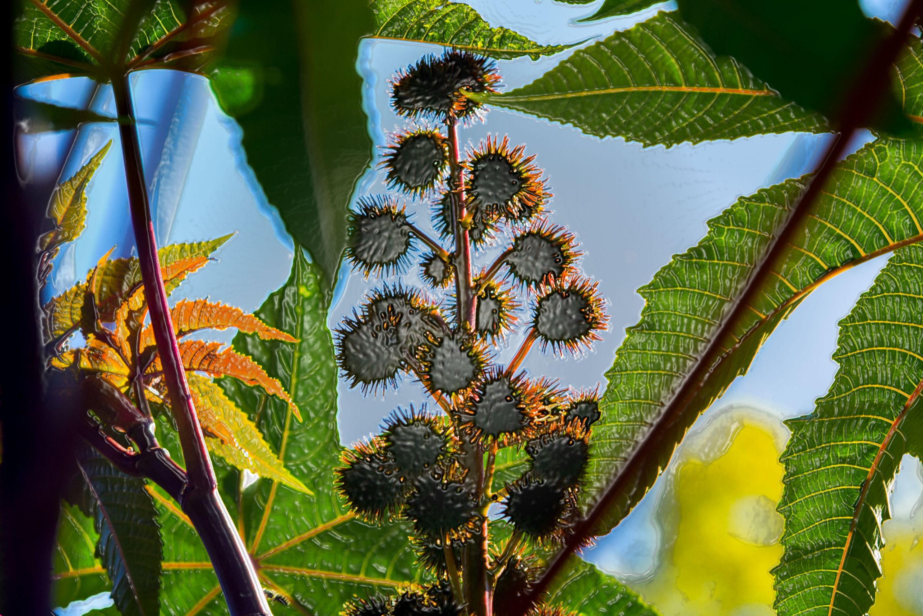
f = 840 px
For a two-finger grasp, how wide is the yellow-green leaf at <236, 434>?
1.7 cm
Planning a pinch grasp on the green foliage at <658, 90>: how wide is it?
4.0 cm
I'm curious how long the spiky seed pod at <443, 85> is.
3.8 cm
